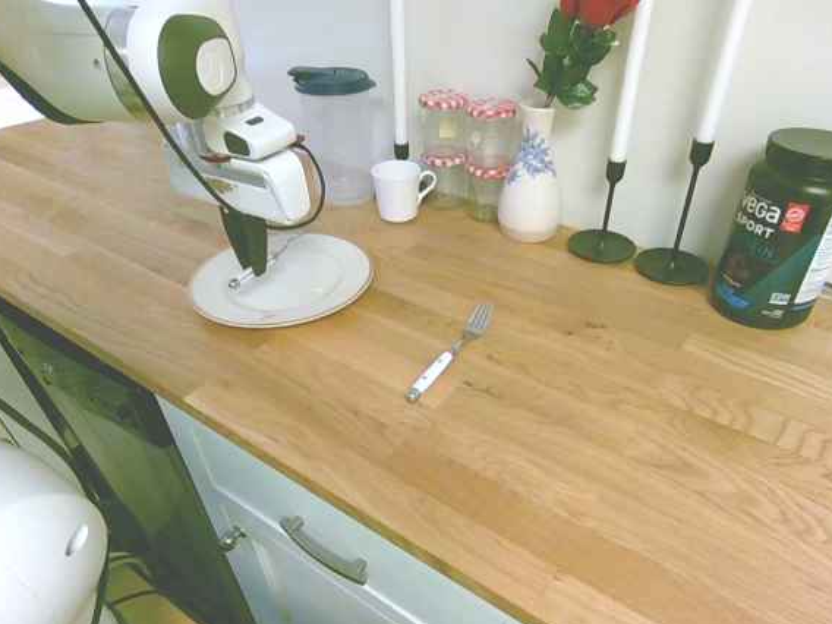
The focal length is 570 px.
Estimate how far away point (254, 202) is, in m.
0.659
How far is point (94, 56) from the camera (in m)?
0.481
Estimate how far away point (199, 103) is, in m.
0.515
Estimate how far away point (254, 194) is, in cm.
65.1
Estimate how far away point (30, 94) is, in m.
0.501
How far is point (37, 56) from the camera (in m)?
0.479
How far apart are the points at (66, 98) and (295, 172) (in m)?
0.213
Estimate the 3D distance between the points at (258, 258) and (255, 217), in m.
0.062
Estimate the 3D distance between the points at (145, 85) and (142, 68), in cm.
1.4
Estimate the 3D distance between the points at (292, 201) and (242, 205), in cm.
7.5
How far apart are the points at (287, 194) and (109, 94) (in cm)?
18.5
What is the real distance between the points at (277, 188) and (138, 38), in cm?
18.1
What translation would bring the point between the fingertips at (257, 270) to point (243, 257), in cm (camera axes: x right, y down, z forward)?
-1.0, -1.4, -2.0
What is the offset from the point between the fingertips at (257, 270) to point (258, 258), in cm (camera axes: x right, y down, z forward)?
1.0, -1.2, -2.4
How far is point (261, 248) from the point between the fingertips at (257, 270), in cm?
4.0
